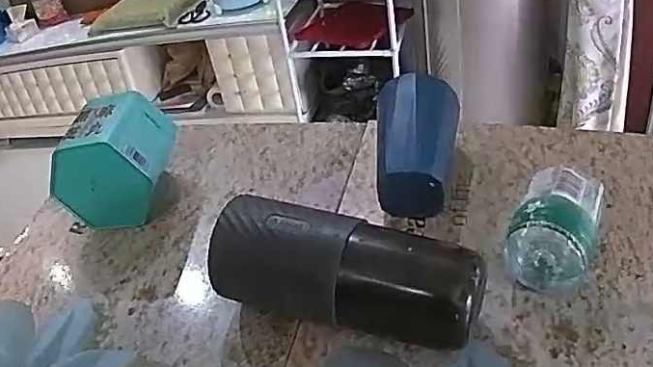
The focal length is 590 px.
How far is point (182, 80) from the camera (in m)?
2.141
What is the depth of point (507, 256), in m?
0.400
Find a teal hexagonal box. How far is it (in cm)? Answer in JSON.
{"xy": [110, 160], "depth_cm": 48.8}
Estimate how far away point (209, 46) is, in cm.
179.8
